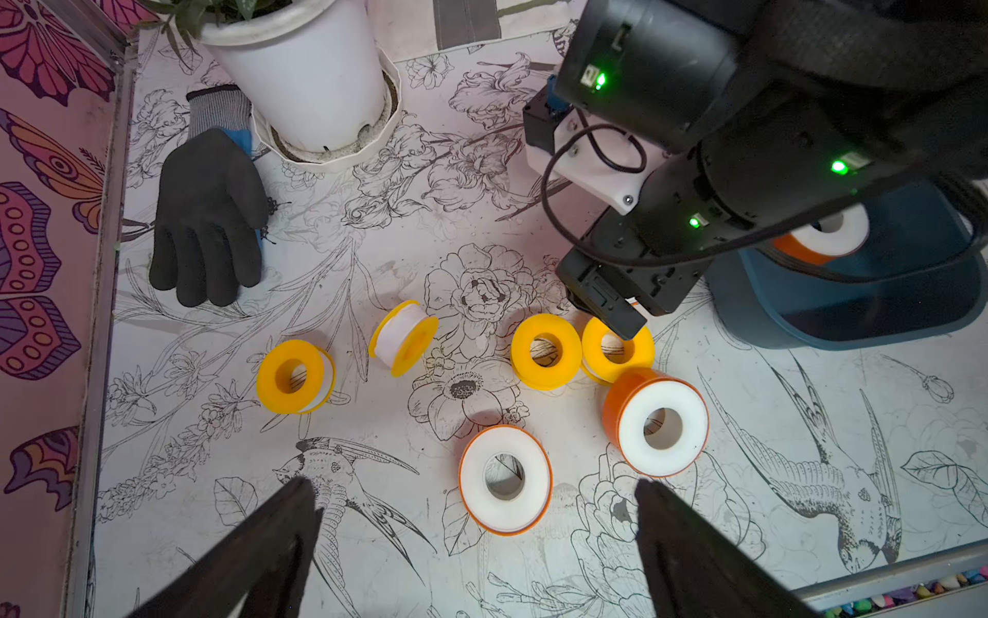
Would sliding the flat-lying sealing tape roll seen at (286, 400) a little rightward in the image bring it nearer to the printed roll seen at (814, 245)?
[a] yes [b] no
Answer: [a] yes
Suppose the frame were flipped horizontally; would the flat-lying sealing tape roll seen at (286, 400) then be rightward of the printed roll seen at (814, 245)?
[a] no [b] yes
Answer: [b] yes
